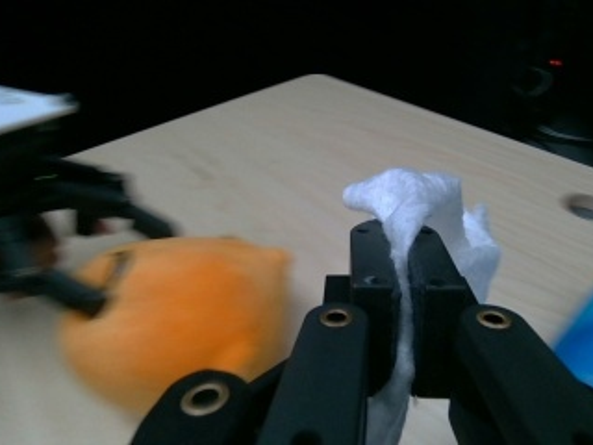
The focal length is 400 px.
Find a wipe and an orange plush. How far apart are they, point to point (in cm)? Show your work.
Wipe: at (412, 199), depth: about 10.6 cm
Orange plush: at (193, 316), depth: about 22.8 cm
Difference in the image plane: about 12.0 cm
Depth difference = 22.8 - 10.6 = 12.2 cm
Straight-line distance = sqrt(difference in the image plane^2 + depth difference^2) = sqrt(12.0^2 + 12.2^2) = 17.1 cm
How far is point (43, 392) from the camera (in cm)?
27.5
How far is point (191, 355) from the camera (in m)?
0.22
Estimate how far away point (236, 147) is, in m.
0.54
